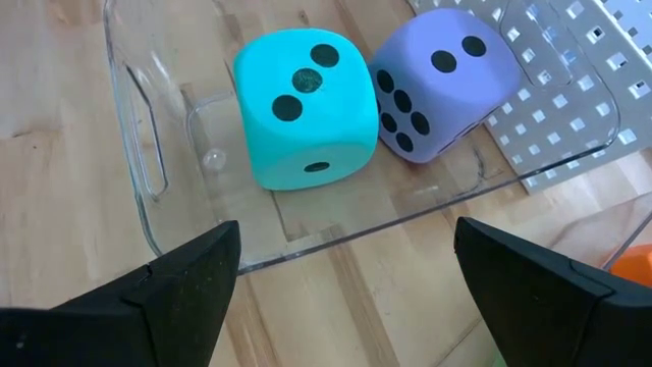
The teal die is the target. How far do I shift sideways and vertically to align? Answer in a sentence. Translate 2.1 cm to the left and 3.4 cm up.
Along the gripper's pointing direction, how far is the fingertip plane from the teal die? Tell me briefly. About 9.9 cm, forward only.
